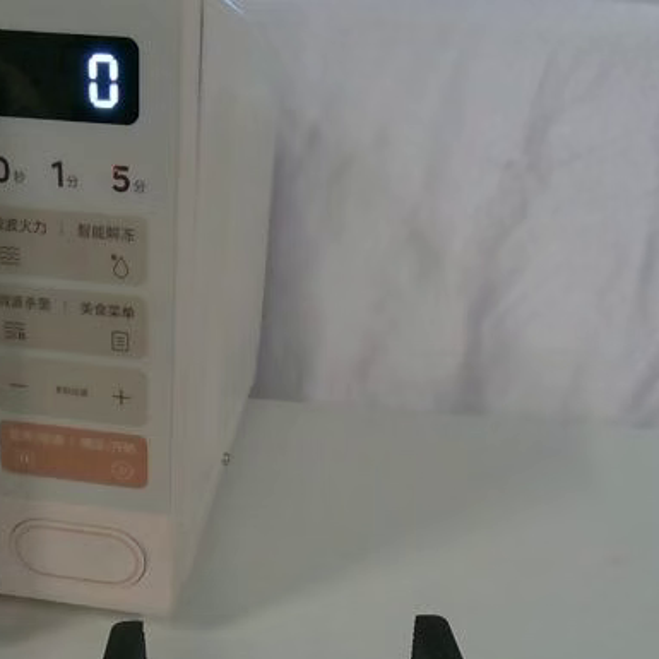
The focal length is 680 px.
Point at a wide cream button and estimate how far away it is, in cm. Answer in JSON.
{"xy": [79, 552], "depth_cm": 27.7}
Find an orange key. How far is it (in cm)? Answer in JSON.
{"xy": [74, 452], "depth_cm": 25.6}
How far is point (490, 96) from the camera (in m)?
0.508
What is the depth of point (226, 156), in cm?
27.4
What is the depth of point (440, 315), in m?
0.577
